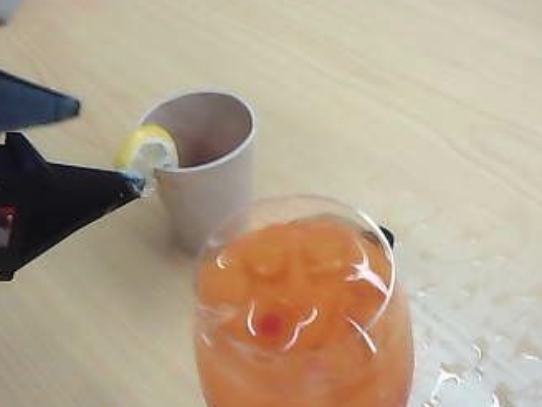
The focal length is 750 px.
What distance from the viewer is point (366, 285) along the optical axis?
24.5 cm

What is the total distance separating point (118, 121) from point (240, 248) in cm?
37.9

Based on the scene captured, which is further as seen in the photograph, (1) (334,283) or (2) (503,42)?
(2) (503,42)

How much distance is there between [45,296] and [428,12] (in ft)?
1.350

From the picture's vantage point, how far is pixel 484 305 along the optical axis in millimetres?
456

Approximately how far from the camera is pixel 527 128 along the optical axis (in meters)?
0.558

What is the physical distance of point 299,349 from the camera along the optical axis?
230mm

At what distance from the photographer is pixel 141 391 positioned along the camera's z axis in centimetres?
43.9

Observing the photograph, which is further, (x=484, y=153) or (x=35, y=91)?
(x=484, y=153)

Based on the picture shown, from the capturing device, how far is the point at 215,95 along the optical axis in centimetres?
47.5

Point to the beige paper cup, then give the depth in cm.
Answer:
(209, 177), 43.1 cm

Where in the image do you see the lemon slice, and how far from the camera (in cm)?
(151, 146), 43.0 cm

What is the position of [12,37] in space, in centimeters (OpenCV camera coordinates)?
(-24.7, -15.8, 71.4)

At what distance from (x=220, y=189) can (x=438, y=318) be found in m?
0.152

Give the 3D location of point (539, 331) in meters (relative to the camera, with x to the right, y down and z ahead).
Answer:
(0.156, 0.074, 0.440)

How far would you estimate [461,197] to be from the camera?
0.516 meters

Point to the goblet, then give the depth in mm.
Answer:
[303,339], 233 mm

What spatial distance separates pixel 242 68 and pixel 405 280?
0.260 meters

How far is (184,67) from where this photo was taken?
0.654 meters

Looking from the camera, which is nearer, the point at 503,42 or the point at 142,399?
the point at 142,399
